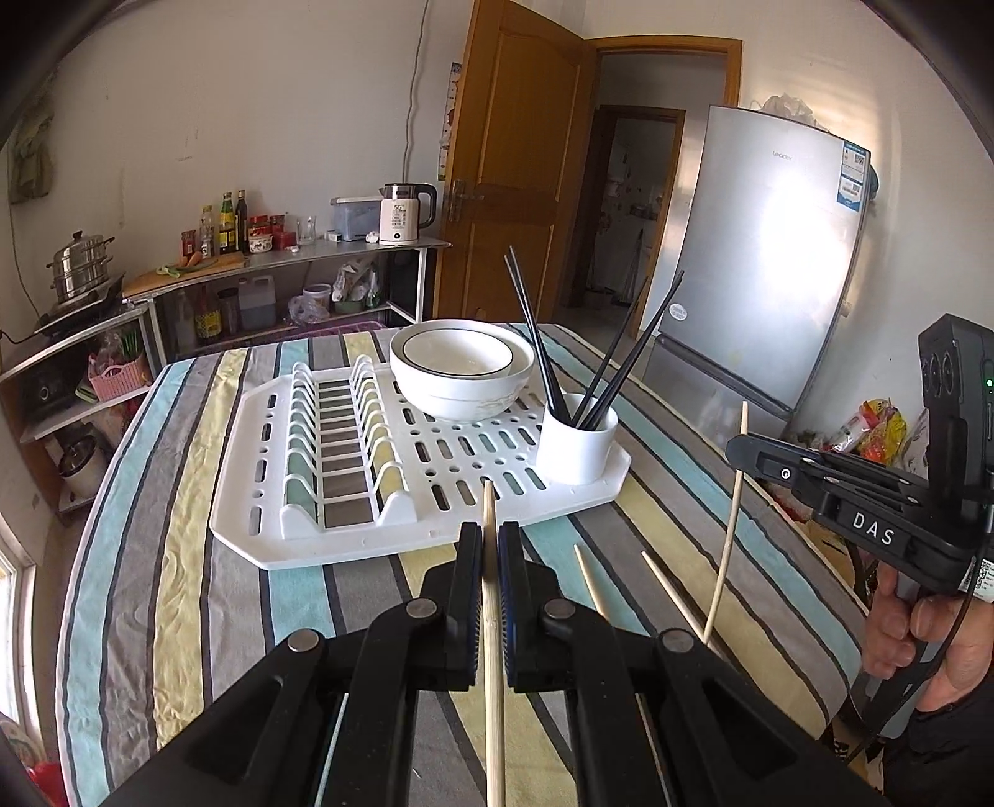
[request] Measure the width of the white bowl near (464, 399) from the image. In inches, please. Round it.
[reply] About 5 inches
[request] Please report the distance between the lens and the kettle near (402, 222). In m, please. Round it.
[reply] About 1.18 meters
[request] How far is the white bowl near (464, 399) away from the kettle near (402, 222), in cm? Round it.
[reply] About 114 centimeters
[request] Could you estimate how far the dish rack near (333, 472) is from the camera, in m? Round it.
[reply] About 0.32 meters
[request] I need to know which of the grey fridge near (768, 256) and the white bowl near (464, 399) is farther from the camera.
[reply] The grey fridge
